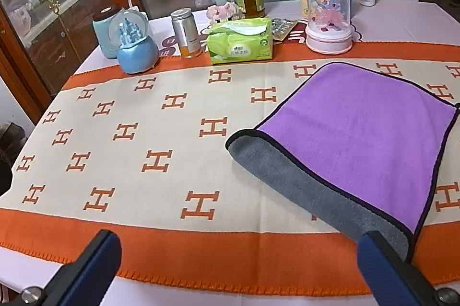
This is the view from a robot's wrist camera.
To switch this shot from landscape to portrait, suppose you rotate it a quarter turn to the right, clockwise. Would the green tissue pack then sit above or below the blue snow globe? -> Below
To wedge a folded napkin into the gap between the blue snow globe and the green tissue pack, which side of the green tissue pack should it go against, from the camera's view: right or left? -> Left
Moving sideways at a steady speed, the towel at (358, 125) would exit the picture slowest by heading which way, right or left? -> Left
